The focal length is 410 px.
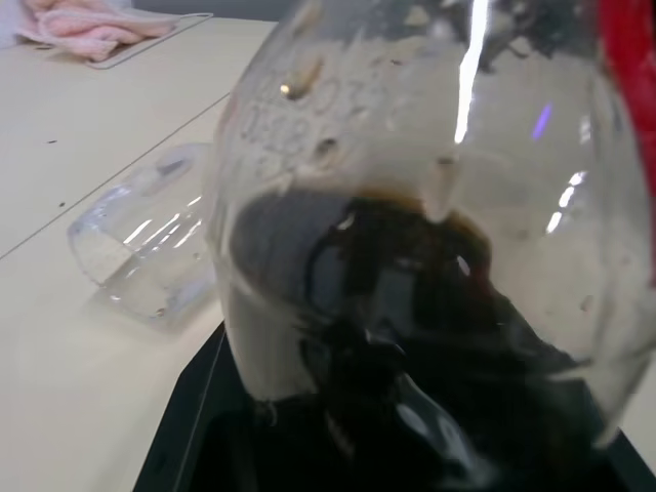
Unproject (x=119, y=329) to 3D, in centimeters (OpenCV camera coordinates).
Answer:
(-9.6, 3.7, 18.7)

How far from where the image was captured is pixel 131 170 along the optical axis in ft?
0.940

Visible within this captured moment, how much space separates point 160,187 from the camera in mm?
247

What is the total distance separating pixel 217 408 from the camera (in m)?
0.062

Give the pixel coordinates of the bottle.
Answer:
(431, 257)

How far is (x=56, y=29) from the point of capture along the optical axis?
0.550 meters

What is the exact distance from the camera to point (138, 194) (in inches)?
9.43

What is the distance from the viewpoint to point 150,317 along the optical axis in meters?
0.190

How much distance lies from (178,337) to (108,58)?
0.449 m

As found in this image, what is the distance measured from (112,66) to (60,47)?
13.6cm

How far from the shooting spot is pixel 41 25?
0.553m

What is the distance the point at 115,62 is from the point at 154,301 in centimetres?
40.5

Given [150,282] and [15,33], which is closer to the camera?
[150,282]

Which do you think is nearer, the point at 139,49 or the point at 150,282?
the point at 150,282

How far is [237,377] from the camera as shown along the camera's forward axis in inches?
2.62

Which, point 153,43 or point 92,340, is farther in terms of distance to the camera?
point 153,43

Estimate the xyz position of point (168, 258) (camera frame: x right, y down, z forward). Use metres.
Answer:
(-0.083, 0.004, 0.214)

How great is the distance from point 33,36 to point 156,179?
0.470 metres
